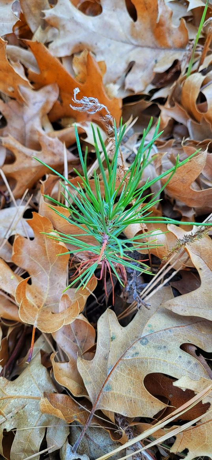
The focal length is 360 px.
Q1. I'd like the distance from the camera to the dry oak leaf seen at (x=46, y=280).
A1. 23.5 cm

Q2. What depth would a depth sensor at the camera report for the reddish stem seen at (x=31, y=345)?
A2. 21.3 cm

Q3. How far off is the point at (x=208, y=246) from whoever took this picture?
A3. 21.3 cm

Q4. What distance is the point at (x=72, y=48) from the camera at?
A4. 29.3 cm

